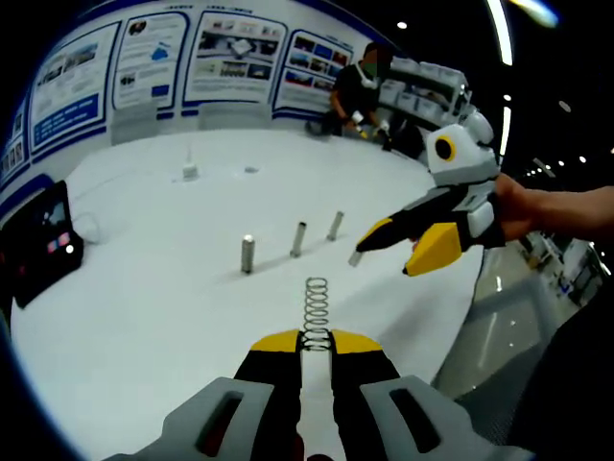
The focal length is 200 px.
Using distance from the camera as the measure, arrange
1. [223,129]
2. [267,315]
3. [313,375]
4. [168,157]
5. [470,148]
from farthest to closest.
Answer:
[223,129] > [168,157] > [267,315] > [313,375] > [470,148]

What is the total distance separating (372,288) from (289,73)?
2408 millimetres

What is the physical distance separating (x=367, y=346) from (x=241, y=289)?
195 mm

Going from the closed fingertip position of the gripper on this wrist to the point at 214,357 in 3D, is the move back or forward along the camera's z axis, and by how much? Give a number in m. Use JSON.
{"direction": "forward", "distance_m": 0.049}

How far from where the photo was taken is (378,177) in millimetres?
756

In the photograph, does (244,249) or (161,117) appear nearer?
(244,249)

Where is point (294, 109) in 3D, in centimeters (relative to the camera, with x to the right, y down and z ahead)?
(-19.5, -151.4, 212.4)

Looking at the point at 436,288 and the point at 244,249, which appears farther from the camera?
the point at 436,288

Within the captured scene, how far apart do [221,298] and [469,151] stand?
0.314m

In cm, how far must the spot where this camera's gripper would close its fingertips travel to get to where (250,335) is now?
11.7

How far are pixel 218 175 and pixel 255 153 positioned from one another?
233 millimetres

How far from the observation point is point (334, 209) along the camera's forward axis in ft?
1.484

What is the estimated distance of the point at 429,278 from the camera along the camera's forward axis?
1.124 ft

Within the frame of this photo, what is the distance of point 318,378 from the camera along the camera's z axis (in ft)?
0.569

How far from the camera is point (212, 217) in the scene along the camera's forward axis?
33.4 centimetres

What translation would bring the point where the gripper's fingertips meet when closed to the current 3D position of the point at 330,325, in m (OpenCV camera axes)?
(0.021, 0.050, 0.114)

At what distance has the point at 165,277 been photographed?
0.712ft

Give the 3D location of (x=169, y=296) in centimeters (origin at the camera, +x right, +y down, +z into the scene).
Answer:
(-17.3, 7.5, 19.9)

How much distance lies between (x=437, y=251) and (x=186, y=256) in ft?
0.977

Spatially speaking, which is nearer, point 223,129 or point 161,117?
point 223,129

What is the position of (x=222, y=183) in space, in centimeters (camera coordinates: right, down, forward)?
(-20.5, -12.0, 43.4)

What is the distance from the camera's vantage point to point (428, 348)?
220mm

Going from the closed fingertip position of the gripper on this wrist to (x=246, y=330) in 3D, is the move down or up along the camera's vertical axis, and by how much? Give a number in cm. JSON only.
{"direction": "down", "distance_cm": 4.6}

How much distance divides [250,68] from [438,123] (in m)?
2.146

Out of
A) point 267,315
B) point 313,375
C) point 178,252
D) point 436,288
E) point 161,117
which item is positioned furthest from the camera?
point 161,117

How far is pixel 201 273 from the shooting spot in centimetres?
24.1

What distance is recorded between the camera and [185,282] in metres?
0.222
